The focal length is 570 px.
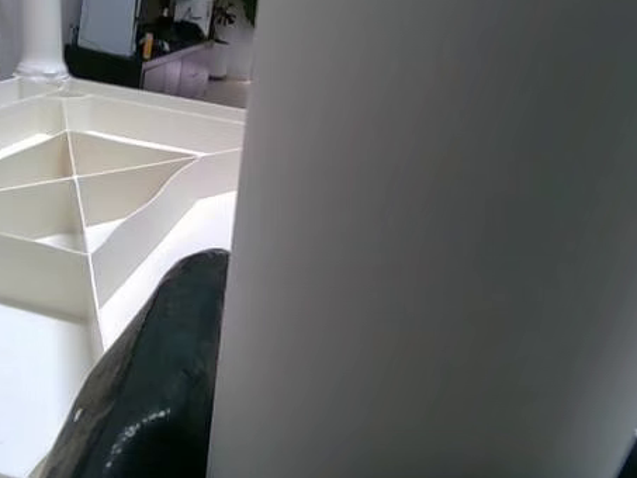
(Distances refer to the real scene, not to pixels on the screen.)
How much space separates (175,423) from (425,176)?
3.4 centimetres

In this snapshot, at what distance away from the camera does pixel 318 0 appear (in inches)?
2.10

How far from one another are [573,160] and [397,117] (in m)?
0.016

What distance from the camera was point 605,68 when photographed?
51mm

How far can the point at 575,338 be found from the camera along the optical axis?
2.34 inches

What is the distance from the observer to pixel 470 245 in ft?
0.182

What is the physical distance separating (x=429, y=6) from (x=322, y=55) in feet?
0.035

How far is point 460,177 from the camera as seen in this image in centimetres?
5.4

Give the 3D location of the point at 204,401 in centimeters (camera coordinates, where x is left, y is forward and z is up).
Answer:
(1.2, 5.9, -1.7)

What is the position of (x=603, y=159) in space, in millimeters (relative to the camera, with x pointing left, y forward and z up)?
(-26, 53, 7)

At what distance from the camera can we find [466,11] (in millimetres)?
50

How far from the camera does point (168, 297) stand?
0.071m

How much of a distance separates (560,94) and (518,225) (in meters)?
0.012

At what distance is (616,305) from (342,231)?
0.028 meters

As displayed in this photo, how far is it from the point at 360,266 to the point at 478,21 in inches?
0.99

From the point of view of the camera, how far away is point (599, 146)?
0.173ft

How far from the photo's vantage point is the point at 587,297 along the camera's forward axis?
58 mm

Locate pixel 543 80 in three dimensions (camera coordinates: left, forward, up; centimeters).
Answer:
(-2.0, 5.1, 1.4)
